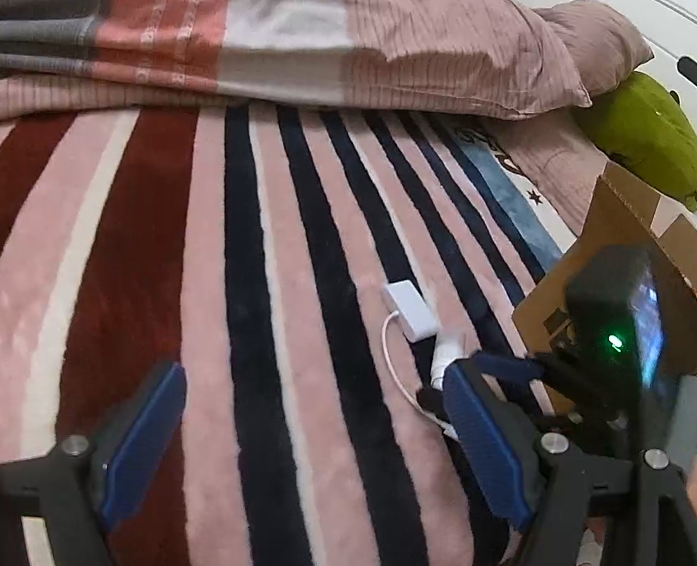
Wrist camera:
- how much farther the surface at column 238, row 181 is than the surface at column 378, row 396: 100 mm
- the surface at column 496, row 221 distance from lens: 487 mm
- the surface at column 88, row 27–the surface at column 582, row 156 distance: 775 mm
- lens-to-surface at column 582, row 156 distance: 592 mm
